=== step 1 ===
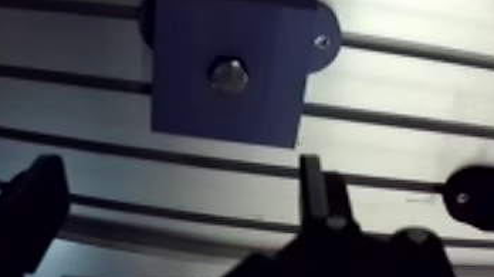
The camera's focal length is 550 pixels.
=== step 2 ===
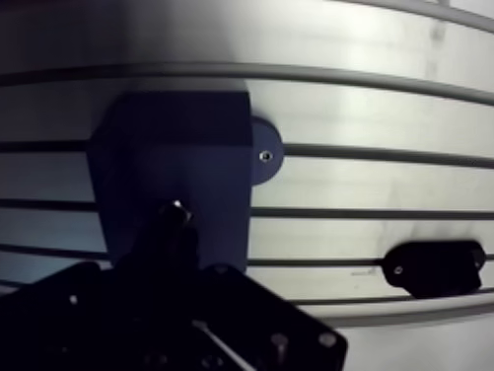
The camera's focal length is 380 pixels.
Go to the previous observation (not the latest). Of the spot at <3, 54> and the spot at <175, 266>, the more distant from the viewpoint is the spot at <175, 266>.
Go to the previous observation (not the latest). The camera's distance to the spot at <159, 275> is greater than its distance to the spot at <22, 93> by 60 millimeters.
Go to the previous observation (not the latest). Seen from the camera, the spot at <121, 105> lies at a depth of 351 millimeters.
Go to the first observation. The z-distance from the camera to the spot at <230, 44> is 249 millimeters.
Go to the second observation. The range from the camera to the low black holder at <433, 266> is 276 millimeters.
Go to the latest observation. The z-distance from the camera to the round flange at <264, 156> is 232 millimeters.
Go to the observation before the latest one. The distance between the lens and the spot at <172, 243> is 406 millimeters.
